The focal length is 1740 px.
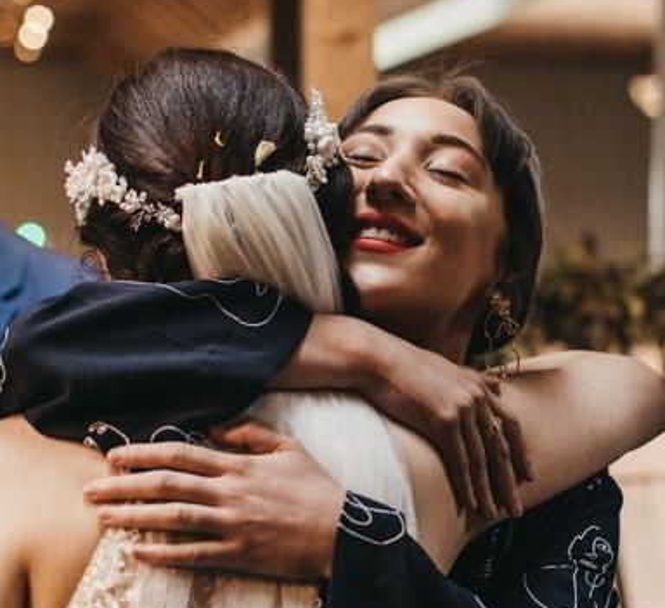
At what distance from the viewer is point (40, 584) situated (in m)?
1.44

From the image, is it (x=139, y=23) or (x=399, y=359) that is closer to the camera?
(x=399, y=359)

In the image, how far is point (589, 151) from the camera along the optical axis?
13237mm

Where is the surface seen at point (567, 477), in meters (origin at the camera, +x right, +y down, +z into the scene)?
(0.23, 0.17, 1.71)

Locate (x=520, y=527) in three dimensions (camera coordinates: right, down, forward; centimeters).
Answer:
(19, 22, 173)

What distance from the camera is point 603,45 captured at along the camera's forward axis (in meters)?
13.1

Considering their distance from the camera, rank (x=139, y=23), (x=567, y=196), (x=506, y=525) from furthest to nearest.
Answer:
(x=567, y=196) → (x=139, y=23) → (x=506, y=525)

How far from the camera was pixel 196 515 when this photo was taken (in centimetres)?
141

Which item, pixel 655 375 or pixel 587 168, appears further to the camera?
pixel 587 168

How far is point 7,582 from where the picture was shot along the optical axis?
55.9 inches

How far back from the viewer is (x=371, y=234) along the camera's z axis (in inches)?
66.8

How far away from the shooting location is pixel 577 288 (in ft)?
15.4

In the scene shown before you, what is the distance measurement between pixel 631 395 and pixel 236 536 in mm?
565

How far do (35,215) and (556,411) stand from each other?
234 cm

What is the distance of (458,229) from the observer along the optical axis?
1742 millimetres

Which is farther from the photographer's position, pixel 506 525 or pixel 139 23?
pixel 139 23

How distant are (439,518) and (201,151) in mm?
391

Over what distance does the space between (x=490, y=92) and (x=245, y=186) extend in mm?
552

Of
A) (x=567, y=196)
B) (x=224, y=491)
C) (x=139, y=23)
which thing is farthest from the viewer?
(x=567, y=196)

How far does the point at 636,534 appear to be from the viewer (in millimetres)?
3426

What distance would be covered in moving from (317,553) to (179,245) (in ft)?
0.98

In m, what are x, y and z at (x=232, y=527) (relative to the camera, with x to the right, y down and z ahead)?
(-0.08, 0.18, 1.42)

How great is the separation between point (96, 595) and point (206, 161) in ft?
1.26
